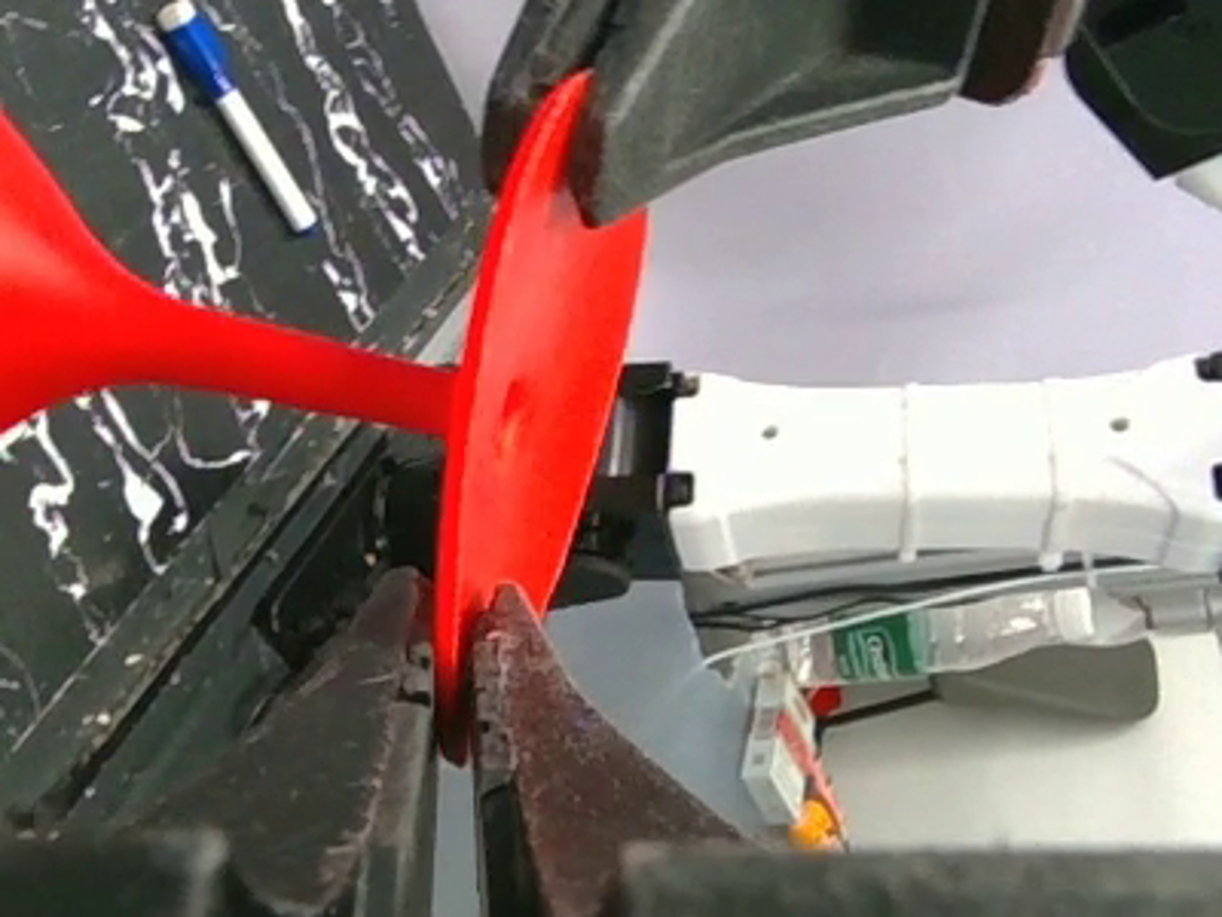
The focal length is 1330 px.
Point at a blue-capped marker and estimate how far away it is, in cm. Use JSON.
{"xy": [184, 22], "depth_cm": 52.4}
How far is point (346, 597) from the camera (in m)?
0.558
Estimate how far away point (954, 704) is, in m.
2.977
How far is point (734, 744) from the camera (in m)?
0.907
